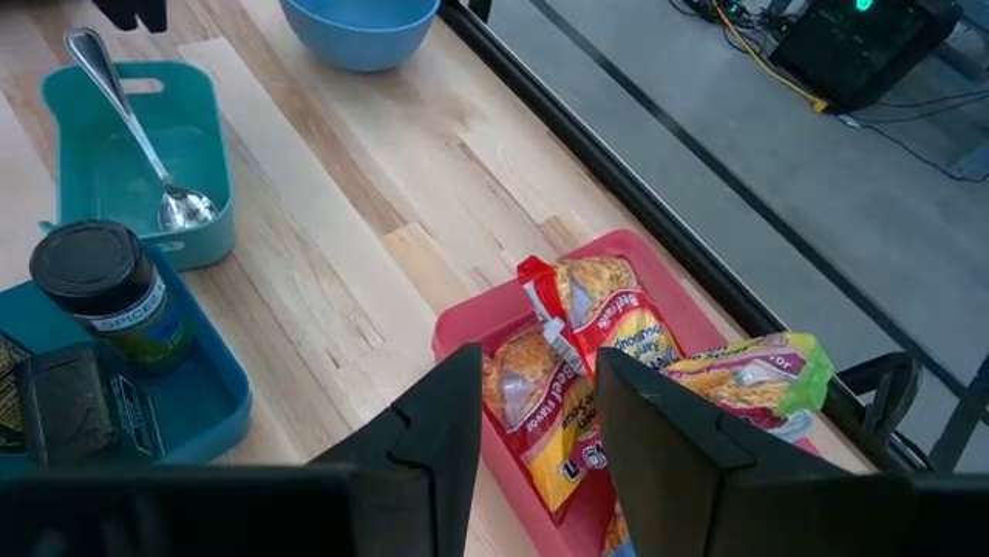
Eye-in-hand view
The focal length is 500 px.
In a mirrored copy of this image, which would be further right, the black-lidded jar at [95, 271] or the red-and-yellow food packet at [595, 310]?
The black-lidded jar
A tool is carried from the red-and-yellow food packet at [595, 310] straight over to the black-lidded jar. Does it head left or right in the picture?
Left
